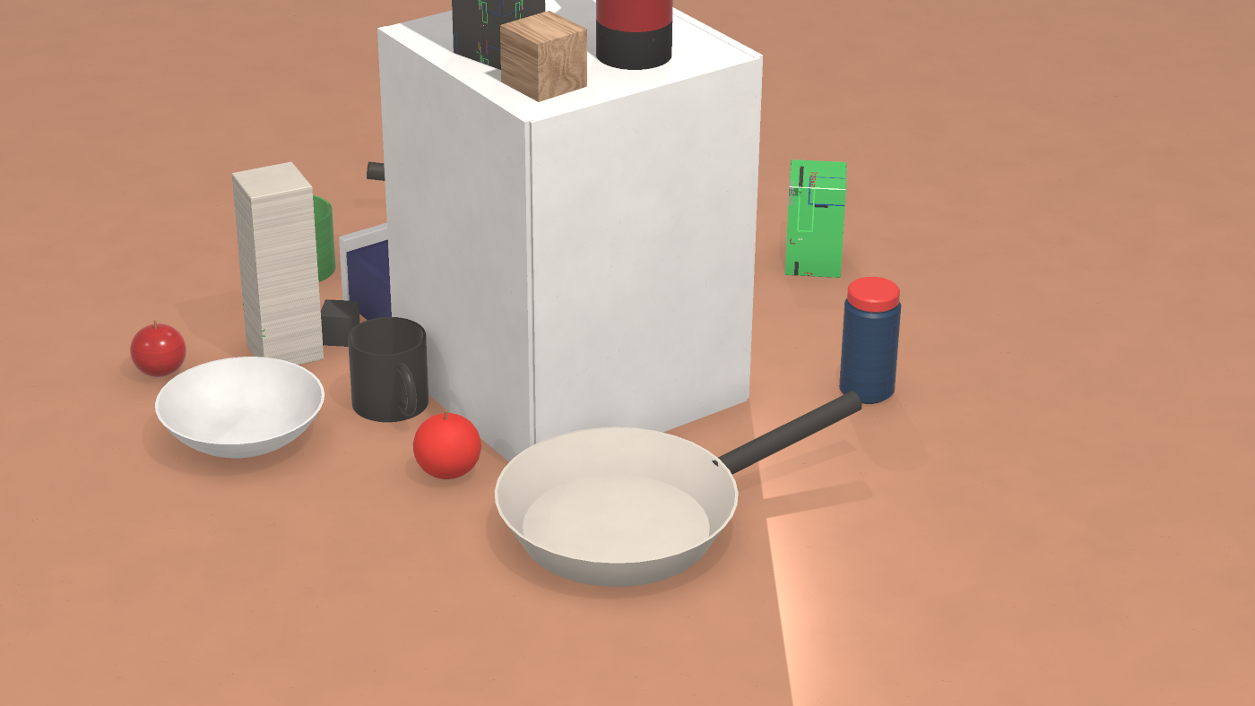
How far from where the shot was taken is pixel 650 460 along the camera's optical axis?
2382 mm

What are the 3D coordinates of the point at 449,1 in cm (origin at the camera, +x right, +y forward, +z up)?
(-26.9, 350.8, 53.2)

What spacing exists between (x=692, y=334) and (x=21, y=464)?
708 millimetres

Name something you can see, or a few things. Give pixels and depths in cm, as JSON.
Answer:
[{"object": "pan", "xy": [633, 497], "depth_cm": 235.1}, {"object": "bowl", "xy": [240, 405], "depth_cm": 249.2}]

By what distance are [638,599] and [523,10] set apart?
58.6 centimetres

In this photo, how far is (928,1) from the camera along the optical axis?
352.4 centimetres

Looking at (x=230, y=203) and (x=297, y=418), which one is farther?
(x=230, y=203)

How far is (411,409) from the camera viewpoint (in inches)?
95.95

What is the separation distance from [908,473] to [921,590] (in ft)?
0.67

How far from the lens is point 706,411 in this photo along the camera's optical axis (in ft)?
8.18

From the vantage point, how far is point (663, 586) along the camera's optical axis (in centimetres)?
222.8

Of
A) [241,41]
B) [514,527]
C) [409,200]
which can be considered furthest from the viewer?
[241,41]

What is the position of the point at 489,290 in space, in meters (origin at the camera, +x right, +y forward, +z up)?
(-0.140, 2.340, 0.063)

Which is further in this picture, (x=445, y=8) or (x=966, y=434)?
(x=445, y=8)

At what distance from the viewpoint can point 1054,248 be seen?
9.296 feet

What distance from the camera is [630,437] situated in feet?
7.83

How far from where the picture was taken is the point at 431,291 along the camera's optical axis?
8.032 ft

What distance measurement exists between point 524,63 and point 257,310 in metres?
0.50
